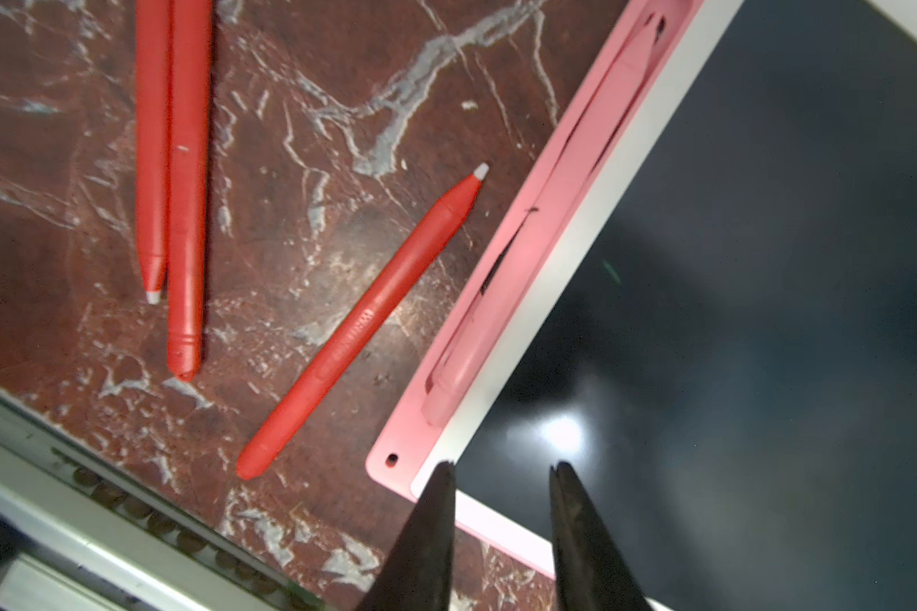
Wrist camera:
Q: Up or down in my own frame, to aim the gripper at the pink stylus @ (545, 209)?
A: Move up.
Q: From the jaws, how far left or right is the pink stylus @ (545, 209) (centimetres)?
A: My estimate is 1.1 centimetres to the right.
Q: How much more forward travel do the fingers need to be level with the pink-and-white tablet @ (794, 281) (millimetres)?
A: That'd be 34 millimetres.
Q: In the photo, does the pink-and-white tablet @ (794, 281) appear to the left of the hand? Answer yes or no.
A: no
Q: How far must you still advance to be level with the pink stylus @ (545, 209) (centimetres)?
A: Approximately 3.8 centimetres.
